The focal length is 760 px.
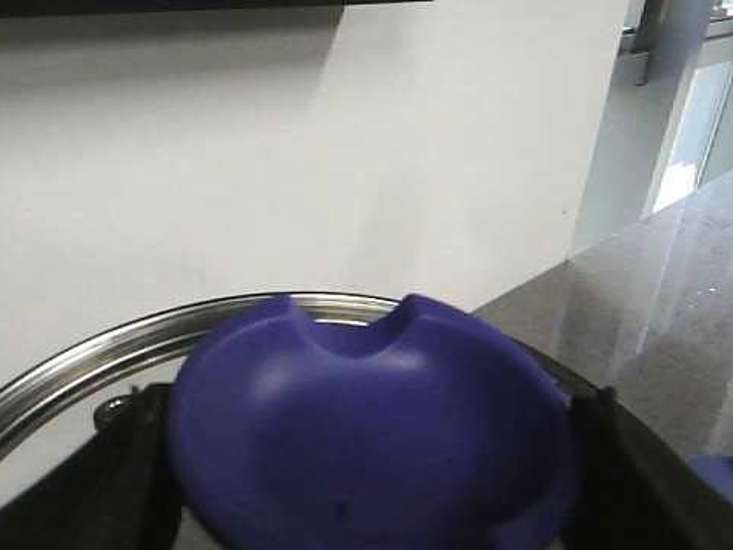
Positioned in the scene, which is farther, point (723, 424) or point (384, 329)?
point (723, 424)

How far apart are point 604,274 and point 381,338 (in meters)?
0.73

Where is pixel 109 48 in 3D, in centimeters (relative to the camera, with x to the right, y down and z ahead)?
(-11.7, -10.3, 34.3)

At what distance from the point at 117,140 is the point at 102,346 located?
0.684 feet

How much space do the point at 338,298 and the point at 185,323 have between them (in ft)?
0.13

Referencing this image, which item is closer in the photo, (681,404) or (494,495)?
(494,495)

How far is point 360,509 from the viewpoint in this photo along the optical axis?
0.10m

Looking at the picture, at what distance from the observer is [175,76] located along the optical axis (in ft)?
1.23

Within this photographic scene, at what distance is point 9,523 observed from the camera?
7.8 cm

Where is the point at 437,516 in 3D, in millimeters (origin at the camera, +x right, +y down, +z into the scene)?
(9, 32, 102)

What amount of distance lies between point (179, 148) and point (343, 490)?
318 millimetres

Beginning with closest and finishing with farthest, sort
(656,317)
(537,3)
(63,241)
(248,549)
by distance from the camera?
(248,549) → (63,241) → (537,3) → (656,317)

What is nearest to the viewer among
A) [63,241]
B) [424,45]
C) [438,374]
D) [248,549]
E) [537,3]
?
[248,549]

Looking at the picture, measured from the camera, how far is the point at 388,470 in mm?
106

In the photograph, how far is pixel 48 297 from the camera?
367 millimetres

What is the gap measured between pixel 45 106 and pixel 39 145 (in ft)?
0.06

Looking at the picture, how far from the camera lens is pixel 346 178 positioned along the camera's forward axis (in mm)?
501

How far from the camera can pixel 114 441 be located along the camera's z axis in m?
0.09

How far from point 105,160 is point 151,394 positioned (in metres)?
0.28

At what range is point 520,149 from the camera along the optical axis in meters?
0.66

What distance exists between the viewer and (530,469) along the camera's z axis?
0.11m

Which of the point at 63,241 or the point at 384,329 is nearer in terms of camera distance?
the point at 384,329

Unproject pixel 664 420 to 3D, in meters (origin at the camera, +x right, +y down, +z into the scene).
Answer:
(0.231, 0.112, 0.595)
